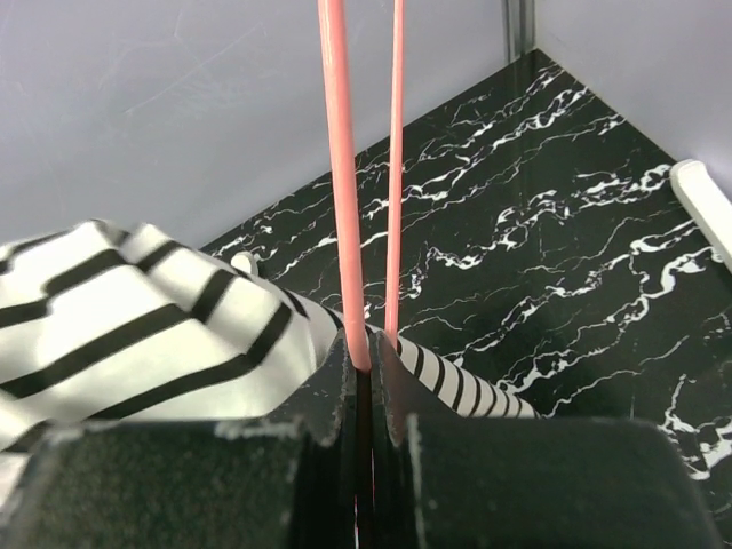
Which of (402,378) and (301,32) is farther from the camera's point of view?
(301,32)

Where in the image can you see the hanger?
[343, 229]

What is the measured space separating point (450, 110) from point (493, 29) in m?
0.122

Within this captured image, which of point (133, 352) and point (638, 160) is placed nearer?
point (133, 352)

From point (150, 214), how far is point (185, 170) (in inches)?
3.39

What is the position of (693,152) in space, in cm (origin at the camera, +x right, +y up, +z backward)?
(35.2, 13.8, -48.2)

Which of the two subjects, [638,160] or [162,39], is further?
[638,160]

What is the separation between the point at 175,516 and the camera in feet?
0.098

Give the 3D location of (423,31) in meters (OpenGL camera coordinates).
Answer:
(0.069, 0.324, -0.581)

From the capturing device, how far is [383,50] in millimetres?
577

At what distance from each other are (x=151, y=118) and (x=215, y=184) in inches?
5.04

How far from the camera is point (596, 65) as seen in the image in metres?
0.552

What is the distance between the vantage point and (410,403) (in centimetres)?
8.5

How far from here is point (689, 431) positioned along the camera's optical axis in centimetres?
39.8

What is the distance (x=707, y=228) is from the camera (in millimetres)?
457

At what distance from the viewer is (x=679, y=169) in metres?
0.479

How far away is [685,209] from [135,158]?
2.102 ft

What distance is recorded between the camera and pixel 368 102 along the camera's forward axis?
0.628m
